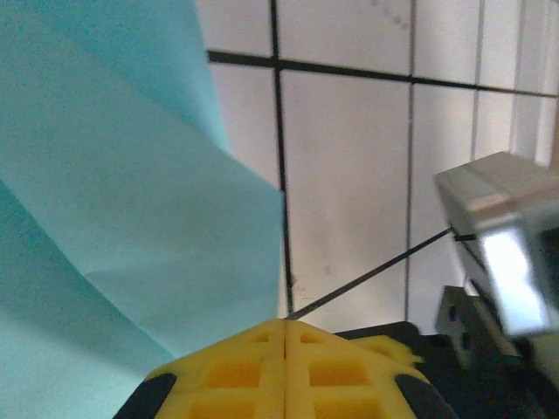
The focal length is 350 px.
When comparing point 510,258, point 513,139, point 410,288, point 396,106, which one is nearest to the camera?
point 510,258

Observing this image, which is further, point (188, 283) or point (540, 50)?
point (540, 50)

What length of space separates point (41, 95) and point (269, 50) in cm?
7.2

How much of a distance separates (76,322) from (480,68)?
29.4 centimetres

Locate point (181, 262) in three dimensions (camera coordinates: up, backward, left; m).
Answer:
(-0.015, -0.105, 0.029)

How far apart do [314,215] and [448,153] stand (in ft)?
0.453

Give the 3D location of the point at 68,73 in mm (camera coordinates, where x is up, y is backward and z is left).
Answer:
(33, -81, 50)

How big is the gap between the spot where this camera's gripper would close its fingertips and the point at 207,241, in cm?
3.8

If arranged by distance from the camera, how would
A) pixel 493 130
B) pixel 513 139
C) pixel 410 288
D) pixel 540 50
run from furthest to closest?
1. pixel 540 50
2. pixel 513 139
3. pixel 493 130
4. pixel 410 288

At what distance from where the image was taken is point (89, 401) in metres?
0.094

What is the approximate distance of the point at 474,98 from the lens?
0.825ft

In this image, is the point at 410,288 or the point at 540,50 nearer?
the point at 410,288

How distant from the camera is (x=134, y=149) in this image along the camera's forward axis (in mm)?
92

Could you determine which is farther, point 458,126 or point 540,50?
point 540,50

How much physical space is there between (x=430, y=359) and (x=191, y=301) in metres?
0.083

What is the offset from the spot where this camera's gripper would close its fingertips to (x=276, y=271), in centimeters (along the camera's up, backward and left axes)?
(1.1, -4.1, 0.2)

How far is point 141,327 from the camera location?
0.099 meters

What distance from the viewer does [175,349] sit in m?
0.108

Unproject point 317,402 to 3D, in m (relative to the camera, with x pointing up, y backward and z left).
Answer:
(-0.031, -0.056, -0.006)

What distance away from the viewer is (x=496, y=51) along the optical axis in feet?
0.890

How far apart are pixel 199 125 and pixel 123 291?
0.053 m

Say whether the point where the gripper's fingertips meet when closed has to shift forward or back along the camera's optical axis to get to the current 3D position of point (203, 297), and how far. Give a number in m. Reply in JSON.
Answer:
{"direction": "forward", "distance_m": 0.019}

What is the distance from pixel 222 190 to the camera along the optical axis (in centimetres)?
11.3

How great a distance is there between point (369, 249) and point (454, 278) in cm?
13.2

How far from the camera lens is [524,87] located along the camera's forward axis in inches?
13.17

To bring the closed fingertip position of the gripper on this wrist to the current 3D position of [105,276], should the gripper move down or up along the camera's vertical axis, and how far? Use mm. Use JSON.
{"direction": "up", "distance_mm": 17}

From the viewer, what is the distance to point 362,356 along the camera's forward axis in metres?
0.071
